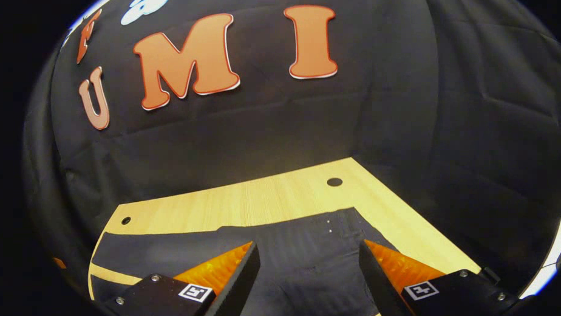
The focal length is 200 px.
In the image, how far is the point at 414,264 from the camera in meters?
0.079

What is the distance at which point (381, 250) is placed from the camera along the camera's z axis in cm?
10.9

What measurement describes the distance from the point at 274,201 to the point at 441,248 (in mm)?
505

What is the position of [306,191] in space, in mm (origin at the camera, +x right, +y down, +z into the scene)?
(86, 124, 628)

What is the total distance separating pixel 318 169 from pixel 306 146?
122mm

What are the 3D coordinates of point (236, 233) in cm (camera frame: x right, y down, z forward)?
(-12.2, 22.4, 47.4)

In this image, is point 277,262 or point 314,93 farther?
point 314,93

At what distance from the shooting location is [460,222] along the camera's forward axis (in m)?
0.615

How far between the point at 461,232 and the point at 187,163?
1.354 metres

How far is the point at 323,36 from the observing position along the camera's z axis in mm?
495

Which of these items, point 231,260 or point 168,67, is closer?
point 231,260

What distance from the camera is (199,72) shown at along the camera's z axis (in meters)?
0.494

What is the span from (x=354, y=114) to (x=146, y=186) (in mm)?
898

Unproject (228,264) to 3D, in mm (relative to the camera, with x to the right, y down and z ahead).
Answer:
(-37, 79, 107)

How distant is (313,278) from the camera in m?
0.305

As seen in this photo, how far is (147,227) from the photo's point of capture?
51.6 centimetres

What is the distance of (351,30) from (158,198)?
104.1 centimetres

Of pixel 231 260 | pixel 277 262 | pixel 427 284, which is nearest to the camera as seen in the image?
pixel 427 284

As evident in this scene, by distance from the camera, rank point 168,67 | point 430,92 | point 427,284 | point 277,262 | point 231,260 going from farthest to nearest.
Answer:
1. point 430,92
2. point 168,67
3. point 277,262
4. point 231,260
5. point 427,284

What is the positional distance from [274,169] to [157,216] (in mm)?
499

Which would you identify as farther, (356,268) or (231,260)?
(356,268)

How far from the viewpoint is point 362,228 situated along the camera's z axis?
417 millimetres

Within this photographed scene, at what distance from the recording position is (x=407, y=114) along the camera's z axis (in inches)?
26.21
